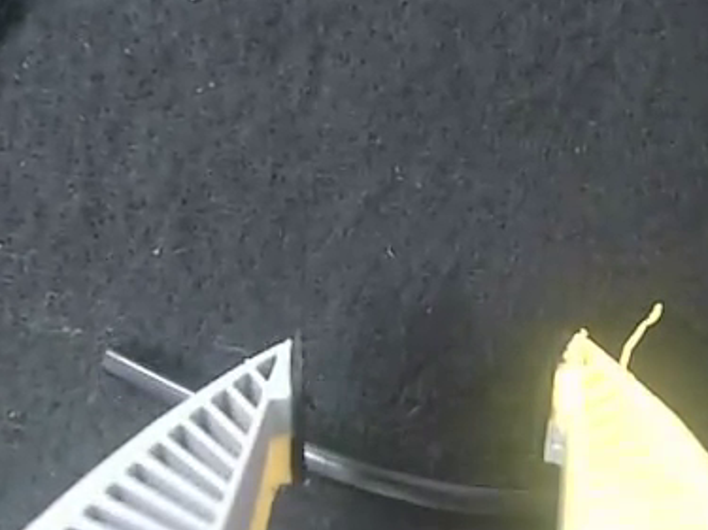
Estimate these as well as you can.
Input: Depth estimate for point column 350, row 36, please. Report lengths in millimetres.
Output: Around 162 millimetres.
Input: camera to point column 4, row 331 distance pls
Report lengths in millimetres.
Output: About 158 millimetres from the camera.
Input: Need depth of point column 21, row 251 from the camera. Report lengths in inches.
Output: Somewhere near 6.3 inches.
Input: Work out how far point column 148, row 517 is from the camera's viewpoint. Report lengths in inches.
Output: Around 3.7 inches.
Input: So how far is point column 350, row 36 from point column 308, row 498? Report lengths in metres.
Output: Estimated: 0.085 metres.
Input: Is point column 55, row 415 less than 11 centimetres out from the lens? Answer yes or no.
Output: No.
